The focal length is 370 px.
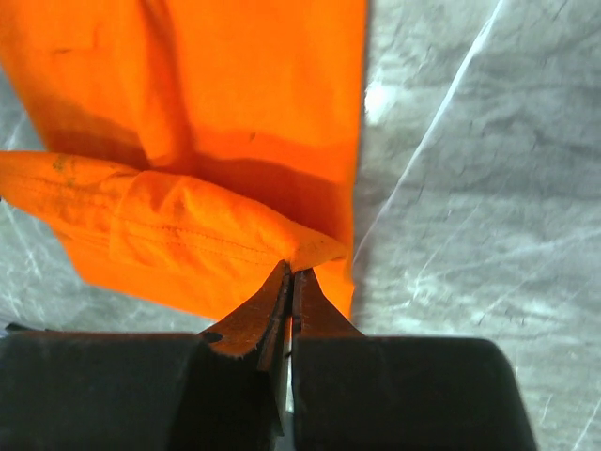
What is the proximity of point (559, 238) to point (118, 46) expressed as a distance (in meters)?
0.208

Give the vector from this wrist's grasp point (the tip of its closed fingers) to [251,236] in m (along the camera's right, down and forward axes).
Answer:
(-0.020, -0.013, 0.012)

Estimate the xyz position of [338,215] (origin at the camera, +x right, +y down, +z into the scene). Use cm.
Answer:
(1.5, -0.4, 18.4)

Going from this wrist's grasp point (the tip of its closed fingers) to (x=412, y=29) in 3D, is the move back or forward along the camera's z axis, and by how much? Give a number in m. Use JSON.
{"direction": "back", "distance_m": 0.020}

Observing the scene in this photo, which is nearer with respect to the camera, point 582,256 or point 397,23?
point 397,23

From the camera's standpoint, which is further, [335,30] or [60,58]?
[60,58]

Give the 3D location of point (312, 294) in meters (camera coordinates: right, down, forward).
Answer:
(0.001, 0.020, 0.105)

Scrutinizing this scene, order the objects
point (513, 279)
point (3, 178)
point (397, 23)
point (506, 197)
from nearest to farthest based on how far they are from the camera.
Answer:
point (397, 23), point (506, 197), point (513, 279), point (3, 178)

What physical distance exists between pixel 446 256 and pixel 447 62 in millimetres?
92

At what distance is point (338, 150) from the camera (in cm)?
16.4

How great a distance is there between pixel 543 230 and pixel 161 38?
0.183 meters

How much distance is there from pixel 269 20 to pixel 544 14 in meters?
0.092

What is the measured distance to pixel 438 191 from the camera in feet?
0.535

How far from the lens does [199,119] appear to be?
0.179m

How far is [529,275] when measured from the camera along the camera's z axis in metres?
0.173

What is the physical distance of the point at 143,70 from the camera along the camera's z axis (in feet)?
0.533

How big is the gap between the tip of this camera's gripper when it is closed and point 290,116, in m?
0.066

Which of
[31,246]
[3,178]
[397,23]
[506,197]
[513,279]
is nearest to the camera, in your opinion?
[397,23]

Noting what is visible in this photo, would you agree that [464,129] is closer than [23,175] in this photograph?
Yes

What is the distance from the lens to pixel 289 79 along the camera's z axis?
150mm

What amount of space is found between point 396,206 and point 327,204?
0.033m

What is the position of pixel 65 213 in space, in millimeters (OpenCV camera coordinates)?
(-130, -5, 195)

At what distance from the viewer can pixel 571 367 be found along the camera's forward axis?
0.198 metres

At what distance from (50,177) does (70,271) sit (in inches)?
7.50

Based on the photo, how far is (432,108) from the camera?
143 millimetres

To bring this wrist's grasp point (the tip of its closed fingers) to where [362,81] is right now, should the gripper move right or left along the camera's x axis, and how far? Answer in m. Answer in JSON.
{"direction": "right", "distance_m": 0.027}

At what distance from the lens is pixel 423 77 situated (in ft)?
0.450
